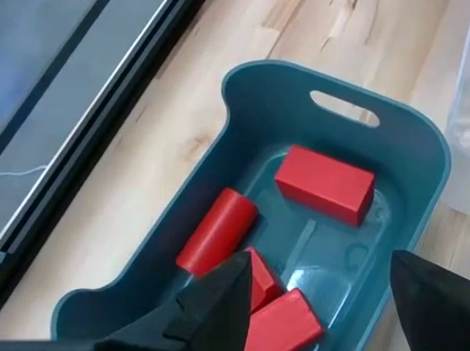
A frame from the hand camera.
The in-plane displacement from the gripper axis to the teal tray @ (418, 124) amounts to 2.3in to the right and 1.2in up.
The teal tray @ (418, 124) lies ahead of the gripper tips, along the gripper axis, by 4.0in.
